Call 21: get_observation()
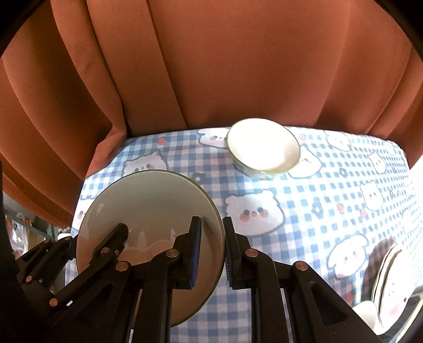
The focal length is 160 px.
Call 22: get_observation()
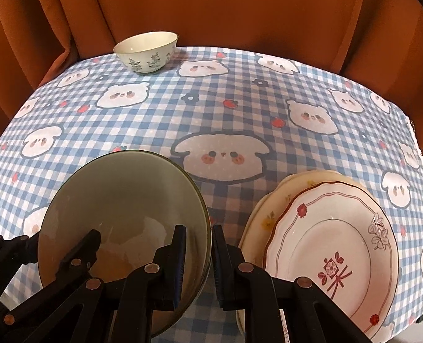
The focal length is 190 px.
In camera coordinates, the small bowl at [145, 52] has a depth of 26 centimeters.
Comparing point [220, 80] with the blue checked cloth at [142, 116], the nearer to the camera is the blue checked cloth at [142, 116].
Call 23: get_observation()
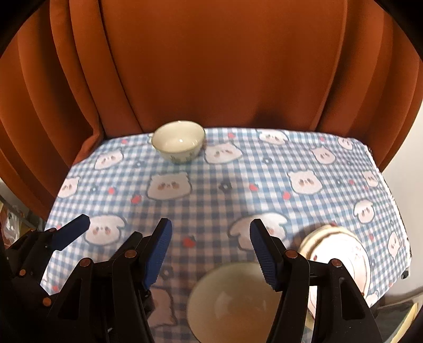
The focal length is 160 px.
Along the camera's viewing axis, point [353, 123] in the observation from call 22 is 30 centimeters out.
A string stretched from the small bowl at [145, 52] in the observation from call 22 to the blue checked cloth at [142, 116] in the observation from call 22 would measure 12 centimeters.
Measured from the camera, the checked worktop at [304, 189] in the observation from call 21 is 28 centimeters away.
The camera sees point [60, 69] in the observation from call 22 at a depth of 36 centimeters.
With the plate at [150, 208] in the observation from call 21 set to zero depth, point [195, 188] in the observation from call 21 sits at -2 centimeters.
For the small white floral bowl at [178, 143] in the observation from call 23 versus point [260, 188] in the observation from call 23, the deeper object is the small white floral bowl at [178, 143] in the observation from call 23.
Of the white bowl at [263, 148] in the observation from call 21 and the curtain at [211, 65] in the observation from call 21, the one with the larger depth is the white bowl.
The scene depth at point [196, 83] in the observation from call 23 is 37 centimeters.
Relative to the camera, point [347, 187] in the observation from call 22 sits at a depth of 16 centimeters.
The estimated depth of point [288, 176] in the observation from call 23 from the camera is 38 centimeters.
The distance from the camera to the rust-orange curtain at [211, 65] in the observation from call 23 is 33 centimeters.
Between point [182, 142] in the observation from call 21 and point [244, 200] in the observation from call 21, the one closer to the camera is point [244, 200] in the observation from call 21.
